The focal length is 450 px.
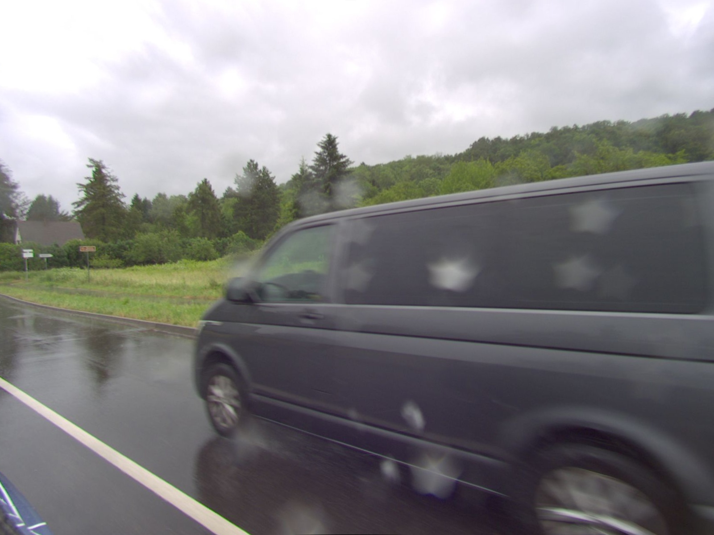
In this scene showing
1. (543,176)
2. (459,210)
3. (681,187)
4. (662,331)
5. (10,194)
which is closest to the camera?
(662,331)

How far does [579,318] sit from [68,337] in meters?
10.3

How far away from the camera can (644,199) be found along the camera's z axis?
176 feet

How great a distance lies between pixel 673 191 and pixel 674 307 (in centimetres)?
5325

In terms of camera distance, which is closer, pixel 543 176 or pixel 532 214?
pixel 532 214

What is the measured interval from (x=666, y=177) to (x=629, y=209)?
7505 mm

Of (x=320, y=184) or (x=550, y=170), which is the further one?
(x=320, y=184)

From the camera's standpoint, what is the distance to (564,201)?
54.2m

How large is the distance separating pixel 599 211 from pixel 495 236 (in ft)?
52.9

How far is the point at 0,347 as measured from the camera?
795 centimetres

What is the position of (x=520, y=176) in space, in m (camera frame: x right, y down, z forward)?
(19.08, -10.30, 52.07)

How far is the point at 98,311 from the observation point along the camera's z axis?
14262 mm

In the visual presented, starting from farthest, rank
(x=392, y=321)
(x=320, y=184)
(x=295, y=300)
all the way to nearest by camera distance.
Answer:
(x=320, y=184)
(x=295, y=300)
(x=392, y=321)

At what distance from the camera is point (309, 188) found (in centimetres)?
6244

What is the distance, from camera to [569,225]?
49.9m

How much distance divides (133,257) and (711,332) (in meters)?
73.7

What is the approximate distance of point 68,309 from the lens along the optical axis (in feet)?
52.4

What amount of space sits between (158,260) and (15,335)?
64.8 meters

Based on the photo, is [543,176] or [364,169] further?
[543,176]

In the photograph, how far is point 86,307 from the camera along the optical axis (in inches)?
604

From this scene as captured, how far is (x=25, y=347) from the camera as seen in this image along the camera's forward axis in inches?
320

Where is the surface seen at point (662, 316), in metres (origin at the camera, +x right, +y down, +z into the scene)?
(1.22, 0.19, 1.79)

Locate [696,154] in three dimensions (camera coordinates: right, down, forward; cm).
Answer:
(143, -47, 189)
